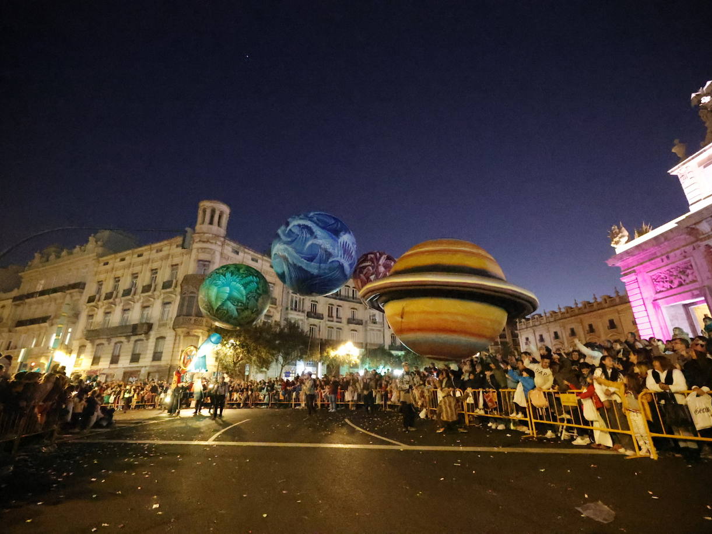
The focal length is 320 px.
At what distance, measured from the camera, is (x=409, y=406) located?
9.45 meters

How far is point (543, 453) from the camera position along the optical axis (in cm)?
576

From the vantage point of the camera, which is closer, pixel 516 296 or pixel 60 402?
pixel 516 296

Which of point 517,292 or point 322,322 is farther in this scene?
point 322,322

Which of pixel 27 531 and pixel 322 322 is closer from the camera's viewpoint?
pixel 27 531

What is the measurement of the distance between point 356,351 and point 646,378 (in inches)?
1544

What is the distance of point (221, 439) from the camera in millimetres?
8635

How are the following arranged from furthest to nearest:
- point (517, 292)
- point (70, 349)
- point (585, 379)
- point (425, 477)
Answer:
point (70, 349)
point (585, 379)
point (425, 477)
point (517, 292)

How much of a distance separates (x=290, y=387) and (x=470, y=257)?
20.8 metres

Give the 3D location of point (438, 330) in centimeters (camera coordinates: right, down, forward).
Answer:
(78, 60, 300)

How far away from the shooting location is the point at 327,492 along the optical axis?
420 cm

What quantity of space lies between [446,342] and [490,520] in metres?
1.88

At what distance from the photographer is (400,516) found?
3.38 m

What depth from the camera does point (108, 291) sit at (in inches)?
1505

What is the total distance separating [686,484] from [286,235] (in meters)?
7.12

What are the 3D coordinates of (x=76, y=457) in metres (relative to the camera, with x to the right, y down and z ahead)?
(-5.81, 4.00, 7.07)

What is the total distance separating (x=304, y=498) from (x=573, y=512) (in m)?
3.01

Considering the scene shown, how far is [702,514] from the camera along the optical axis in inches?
118

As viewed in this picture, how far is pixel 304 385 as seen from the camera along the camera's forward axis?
20.0m

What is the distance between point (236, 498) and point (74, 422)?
36.9 ft

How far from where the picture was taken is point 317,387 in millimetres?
20731

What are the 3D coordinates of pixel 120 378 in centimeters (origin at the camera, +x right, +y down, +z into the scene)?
(-2286, 1087, 3280)

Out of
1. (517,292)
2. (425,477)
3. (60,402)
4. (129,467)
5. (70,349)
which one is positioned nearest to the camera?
(517,292)
